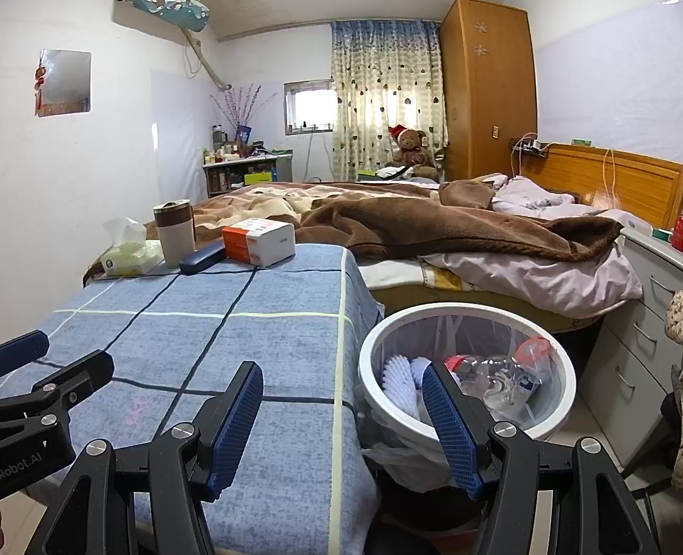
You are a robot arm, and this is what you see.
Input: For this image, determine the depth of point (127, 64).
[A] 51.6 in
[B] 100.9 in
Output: [A]
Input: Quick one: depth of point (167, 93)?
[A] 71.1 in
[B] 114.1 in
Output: [A]
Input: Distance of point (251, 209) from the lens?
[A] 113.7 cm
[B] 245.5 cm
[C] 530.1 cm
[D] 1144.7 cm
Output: [A]
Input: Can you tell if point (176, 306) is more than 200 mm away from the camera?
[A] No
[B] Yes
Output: [B]
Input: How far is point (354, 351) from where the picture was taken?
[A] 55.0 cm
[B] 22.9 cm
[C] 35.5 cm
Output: [C]
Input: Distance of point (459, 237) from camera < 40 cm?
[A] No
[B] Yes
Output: [A]
